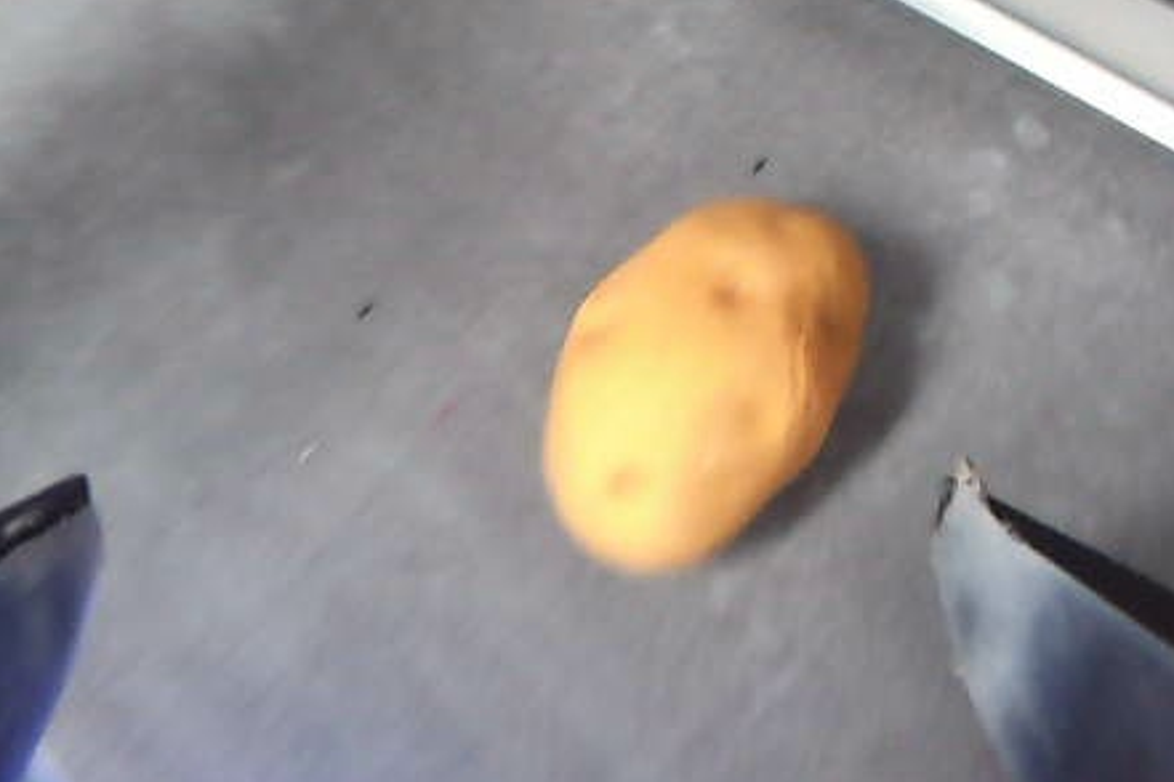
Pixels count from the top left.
Measured across, the potato at (709,355) comes to 2.5 inches.
In the real world, the longest dimension of the potato at (709,355) is about 3.7 inches.
The potato at (709,355) sits 10.3 inches from the camera.
